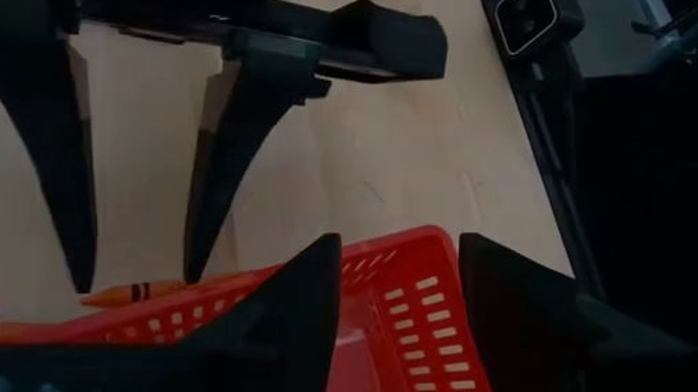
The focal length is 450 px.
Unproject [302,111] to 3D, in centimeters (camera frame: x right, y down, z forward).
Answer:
(-2.5, -4.7, 24.9)

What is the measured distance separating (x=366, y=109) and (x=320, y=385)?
0.665ft

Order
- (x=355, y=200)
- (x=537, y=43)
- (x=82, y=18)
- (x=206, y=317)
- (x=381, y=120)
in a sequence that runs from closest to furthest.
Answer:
(x=82, y=18) → (x=206, y=317) → (x=355, y=200) → (x=381, y=120) → (x=537, y=43)

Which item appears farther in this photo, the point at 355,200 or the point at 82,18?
the point at 355,200

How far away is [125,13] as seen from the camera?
133mm

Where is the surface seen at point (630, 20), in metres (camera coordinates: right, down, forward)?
(1.299, -0.810, 1.976)

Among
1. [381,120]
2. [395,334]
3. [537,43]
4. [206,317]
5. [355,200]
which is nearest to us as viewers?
[206,317]

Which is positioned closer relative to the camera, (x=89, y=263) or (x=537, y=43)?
(x=89, y=263)

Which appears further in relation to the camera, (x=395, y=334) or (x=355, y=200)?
(x=355, y=200)

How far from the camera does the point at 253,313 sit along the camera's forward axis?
0.220ft

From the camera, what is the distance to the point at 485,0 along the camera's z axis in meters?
0.33

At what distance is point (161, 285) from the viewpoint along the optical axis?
0.643ft

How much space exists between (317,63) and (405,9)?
7.31 inches

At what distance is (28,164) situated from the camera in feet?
0.64

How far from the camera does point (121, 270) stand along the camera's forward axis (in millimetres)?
194

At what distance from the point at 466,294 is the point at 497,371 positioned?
0.061ft

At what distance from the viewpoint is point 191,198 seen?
15.3 cm

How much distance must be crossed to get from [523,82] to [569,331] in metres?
0.29

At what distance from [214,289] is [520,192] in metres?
0.20

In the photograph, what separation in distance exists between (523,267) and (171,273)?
161 millimetres

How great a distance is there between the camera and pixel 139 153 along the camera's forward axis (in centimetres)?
21.2

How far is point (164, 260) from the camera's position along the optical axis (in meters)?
0.20

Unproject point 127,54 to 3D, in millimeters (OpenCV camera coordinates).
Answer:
(-111, -71, 226)
